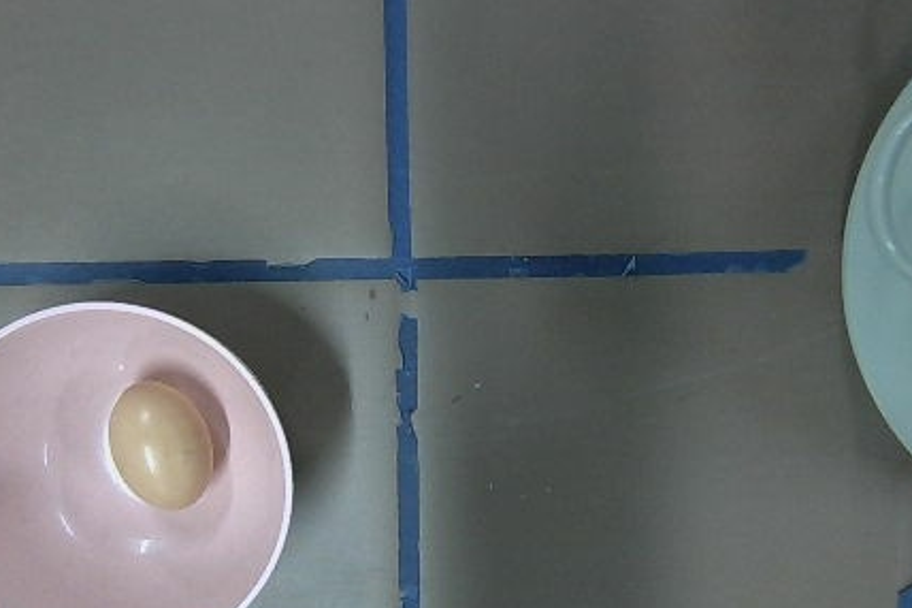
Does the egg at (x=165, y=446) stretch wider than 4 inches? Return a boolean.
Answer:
False
